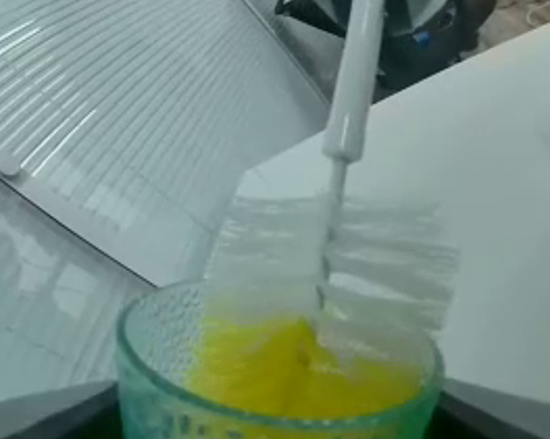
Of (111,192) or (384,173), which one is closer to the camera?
(384,173)

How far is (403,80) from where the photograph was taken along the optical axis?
126.7cm

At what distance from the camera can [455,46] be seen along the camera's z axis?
3.845ft

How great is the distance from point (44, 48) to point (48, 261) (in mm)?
382

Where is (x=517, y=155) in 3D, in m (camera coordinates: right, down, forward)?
(0.249, -0.068, 0.273)

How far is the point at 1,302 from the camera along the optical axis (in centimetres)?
31.7

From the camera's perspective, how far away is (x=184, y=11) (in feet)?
2.587

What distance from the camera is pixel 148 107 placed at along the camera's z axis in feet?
1.991

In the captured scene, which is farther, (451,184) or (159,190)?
(159,190)

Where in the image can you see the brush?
(336, 265)

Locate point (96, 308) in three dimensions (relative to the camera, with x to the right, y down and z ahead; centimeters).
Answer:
(-26.4, 13.2, 41.7)

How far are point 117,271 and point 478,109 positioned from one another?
561 mm

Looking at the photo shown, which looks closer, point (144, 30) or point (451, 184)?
point (451, 184)

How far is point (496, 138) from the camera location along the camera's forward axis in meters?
0.302

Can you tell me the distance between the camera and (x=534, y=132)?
272 millimetres

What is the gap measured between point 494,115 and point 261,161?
623 millimetres

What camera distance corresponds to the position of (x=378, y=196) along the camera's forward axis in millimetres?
372

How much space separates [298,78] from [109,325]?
46.47 inches
